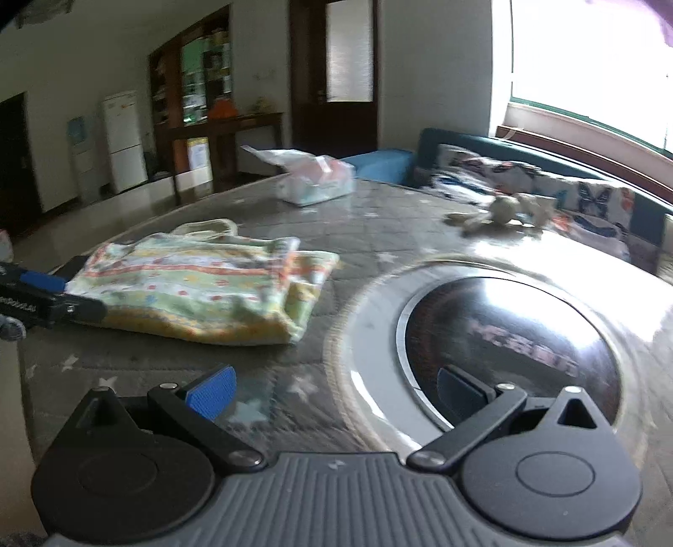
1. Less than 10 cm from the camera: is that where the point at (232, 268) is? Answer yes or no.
no
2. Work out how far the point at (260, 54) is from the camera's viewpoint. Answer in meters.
2.222
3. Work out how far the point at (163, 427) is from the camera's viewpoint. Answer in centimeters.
7.2
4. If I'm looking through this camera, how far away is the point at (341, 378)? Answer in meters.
0.221
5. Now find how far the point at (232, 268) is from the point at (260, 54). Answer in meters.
2.954
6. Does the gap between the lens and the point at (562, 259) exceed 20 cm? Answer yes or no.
yes
